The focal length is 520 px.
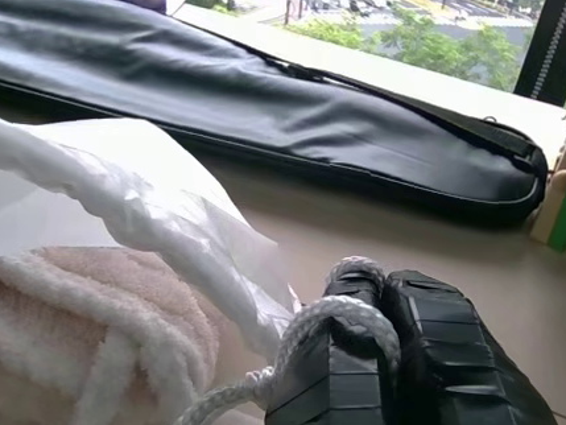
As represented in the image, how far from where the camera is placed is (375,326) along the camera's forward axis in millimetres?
68

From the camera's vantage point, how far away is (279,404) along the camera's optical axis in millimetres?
62

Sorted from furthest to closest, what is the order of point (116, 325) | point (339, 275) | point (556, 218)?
point (556, 218) → point (116, 325) → point (339, 275)

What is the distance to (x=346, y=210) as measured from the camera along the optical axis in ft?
1.020

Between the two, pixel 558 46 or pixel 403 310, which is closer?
pixel 403 310

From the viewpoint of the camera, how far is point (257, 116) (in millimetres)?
345

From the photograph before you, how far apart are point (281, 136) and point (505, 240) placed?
0.486ft

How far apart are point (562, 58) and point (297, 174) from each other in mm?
412

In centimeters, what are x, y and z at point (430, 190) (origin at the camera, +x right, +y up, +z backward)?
(8.6, 1.2, -29.9)

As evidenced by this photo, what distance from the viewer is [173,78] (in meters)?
0.372

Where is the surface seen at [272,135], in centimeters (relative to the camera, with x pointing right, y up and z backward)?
(-0.6, 4.7, -32.8)

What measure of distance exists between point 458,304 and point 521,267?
22.4cm

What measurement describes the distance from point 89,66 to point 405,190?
9.28 inches

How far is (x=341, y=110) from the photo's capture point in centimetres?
35.4

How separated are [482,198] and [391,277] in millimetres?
237

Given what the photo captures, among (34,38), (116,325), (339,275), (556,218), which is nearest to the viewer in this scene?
(339,275)

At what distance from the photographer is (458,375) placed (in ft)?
0.199

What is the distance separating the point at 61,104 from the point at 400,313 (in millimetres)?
311

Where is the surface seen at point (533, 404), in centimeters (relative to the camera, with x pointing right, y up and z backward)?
(3.0, -2.3, -5.9)

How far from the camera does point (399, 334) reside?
0.071 metres

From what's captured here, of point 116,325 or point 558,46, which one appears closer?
point 116,325

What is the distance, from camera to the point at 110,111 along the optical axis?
1.070ft
